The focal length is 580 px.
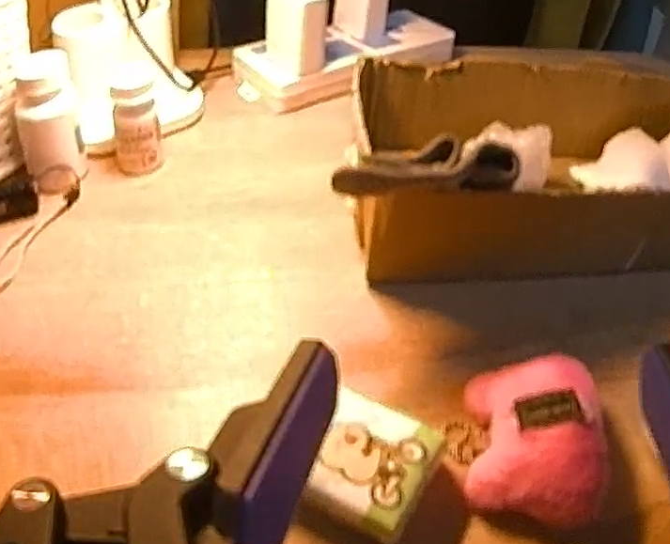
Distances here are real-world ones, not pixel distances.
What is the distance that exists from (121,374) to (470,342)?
0.162 meters

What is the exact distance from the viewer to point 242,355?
25.8 cm

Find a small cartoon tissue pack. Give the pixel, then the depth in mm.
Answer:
(375, 461), 194 mm

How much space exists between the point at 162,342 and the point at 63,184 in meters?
0.138

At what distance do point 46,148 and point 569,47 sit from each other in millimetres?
934

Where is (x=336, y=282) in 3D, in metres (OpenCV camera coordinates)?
(0.001, 0.005, 0.291)

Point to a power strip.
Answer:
(347, 54)

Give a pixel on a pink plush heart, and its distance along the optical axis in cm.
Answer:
(539, 442), 19.2 cm

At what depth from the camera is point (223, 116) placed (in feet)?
1.320

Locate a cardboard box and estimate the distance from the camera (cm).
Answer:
(561, 227), 25.9 cm

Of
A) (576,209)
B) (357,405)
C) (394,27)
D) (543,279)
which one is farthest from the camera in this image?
(394,27)

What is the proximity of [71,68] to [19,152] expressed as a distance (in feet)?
0.219

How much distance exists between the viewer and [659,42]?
1074mm

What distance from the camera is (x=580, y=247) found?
274mm

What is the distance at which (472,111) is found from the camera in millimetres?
347

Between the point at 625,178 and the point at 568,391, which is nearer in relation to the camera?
the point at 568,391

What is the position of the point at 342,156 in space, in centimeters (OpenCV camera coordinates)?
(0.4, -7.5, 37.3)

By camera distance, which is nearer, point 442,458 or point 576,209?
point 442,458

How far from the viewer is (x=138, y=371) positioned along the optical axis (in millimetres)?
247

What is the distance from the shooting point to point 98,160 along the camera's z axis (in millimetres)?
358

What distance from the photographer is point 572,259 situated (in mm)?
282
